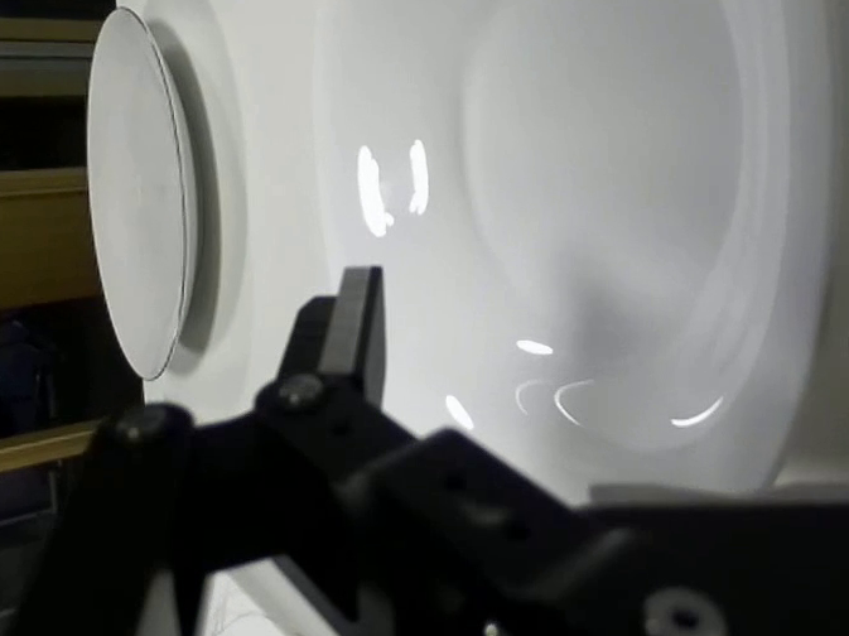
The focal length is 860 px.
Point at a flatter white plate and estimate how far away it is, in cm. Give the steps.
Pixel: (139, 136)
Opposite edges: (133, 12), (154, 377)
Size in pixels = √((154 − 133)² + (377 − 12)²) = 366 px
Physical size ≈ 24.5 cm
Distance = focal length × physical size ÷ size in pixels = 860 × 24.5 ÷ 366 = 57.6 cm
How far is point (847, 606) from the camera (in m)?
0.08
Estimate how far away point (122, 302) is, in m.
0.65
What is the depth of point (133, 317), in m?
0.63
